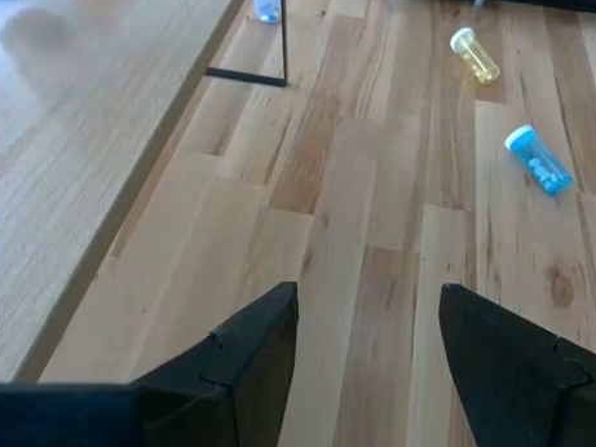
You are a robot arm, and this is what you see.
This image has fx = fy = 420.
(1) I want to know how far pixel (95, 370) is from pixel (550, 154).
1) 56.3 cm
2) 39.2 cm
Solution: 2)
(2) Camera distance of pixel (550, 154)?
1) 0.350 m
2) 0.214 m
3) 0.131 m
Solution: 1)
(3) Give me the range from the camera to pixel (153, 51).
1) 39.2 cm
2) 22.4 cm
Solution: 2)
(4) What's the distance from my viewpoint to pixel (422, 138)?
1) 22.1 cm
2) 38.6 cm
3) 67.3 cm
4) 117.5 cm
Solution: 2)
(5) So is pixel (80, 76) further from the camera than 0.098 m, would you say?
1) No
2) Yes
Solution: 2)
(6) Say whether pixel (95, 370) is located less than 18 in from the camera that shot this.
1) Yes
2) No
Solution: 1)
